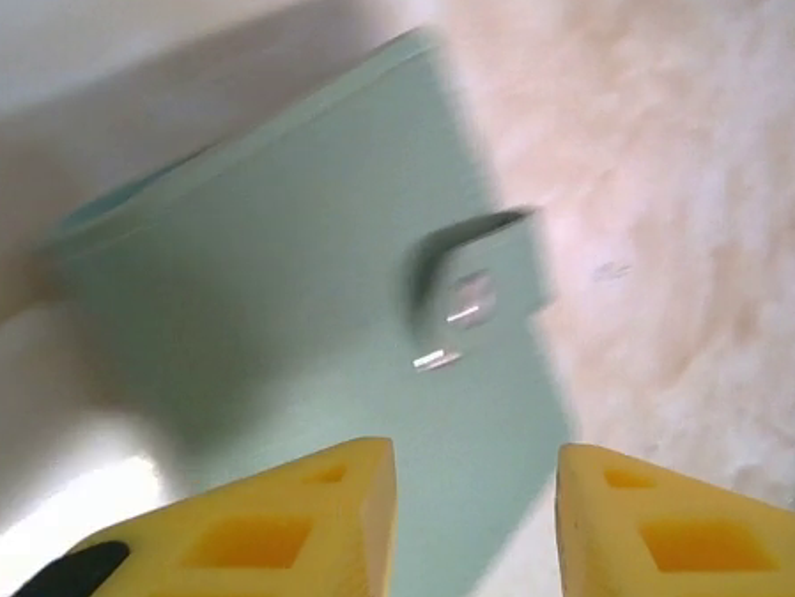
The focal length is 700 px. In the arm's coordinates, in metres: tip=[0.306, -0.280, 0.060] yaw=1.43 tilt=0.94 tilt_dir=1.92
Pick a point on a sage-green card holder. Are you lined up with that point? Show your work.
Sage-green card holder: at (316, 284)
Going straight down, the gripper lands at: (334, 422)
Error right in the picture ≈ -0.003 m
Error up in the picture ≈ 0.024 m
Picture right, in the arm's axes = (cos(yaw), sin(yaw)) = (cos(1.43), sin(1.43)) = (0.140, 0.990)
Picture up, in the arm's axes = (-sin(yaw), cos(yaw)) = (-0.990, 0.140)
Move = error right × picture right + error up × picture up = -0.003 × (0.140, 0.990) + 0.024 × (-0.990, 0.140) = (-0.024, 0.000) m
Target = tip + move = (0.306, -0.280) + (-0.024, 0.000) = (0.282, -0.280) m
Length of the move = √((-0.024)² + 0.000²) = 0.024 m
Lined up (within 0.02 m)? 0.024 ≥ 0.02, so no
